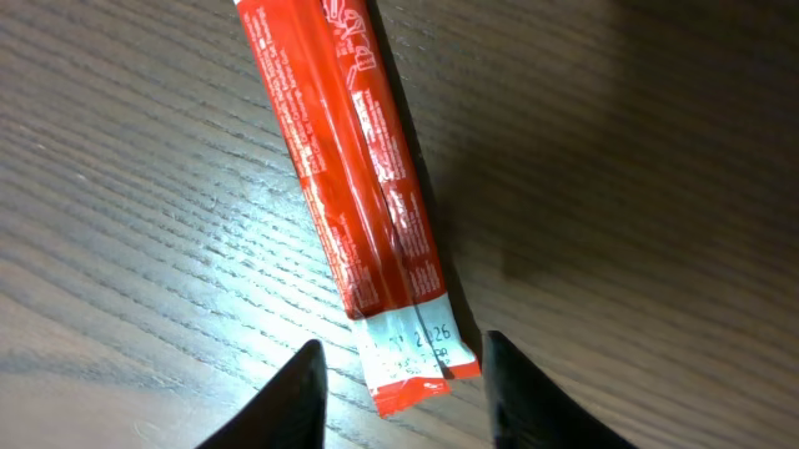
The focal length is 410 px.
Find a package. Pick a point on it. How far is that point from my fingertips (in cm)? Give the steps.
Where the fingertips would meet: at (395, 371), depth ≈ 9.5 cm
Package: at (317, 57), depth ≈ 9.3 cm
Forward = object depth - fingertip depth = 9.3 - 9.5 = -0.2 cm
Right of the fingertips ≈ -1.8 cm
Down from the fingertips ≈ -7.3 cm
Total distance = √(forward² + right² + down²) = √((-0.2)² + (-1.8)² + (-7.3)²) = 7.5 cm
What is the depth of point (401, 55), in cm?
10.1
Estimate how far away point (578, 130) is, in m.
0.102
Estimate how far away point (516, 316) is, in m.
0.117
